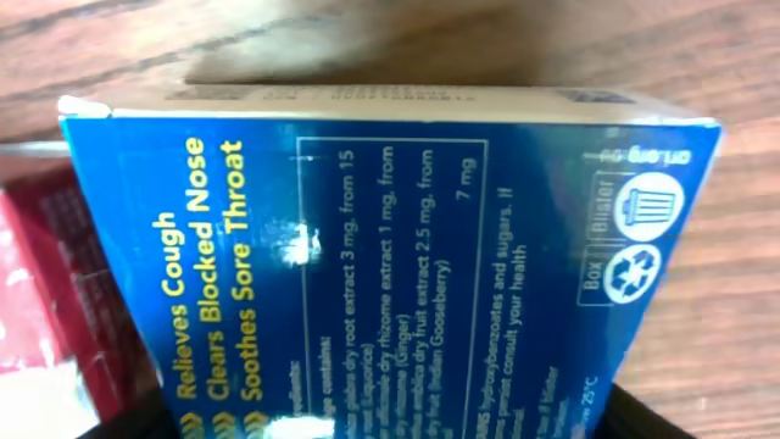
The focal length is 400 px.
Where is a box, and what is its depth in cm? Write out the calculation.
Pixel: (388, 245)
Opposite edges: (110, 261), (667, 264)
Size in the image = sqrt((667 - 110)**2 + (264 - 261)**2) = 557 px
Real size ~ 7.6 cm
Distance = focal length * real size / size in the image = 400 * 7.6 / 557 = 5.5 cm
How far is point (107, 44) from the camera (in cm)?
7.2
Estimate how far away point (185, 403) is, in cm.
6.0
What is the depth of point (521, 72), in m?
0.07
